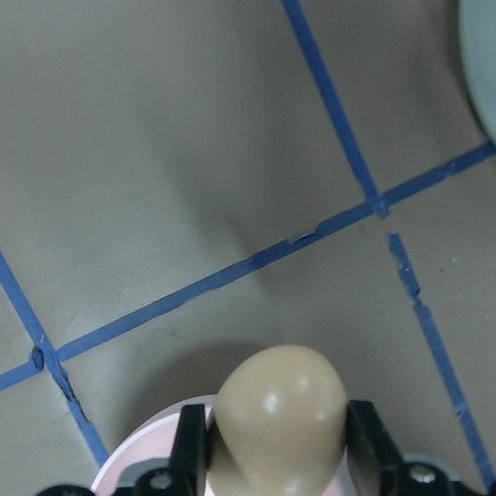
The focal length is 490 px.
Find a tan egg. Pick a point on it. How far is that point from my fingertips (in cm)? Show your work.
Where the fingertips would meet: at (275, 434), depth ≈ 16.0 cm
Tan egg: at (280, 407), depth ≈ 14.5 cm
Ahead = object depth - fingertip depth = 14.5 - 16.0 = -1.5 cm
Right of the fingertips ≈ 0.0 cm
Down from the fingertips ≈ -1.3 cm
Total distance = √(ahead² + right² + down²) = √((-1.5)² + 0.0² + (-1.3)²) = 2.0 cm
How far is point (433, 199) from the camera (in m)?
0.328
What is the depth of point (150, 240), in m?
0.323
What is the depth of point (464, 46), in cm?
29.2
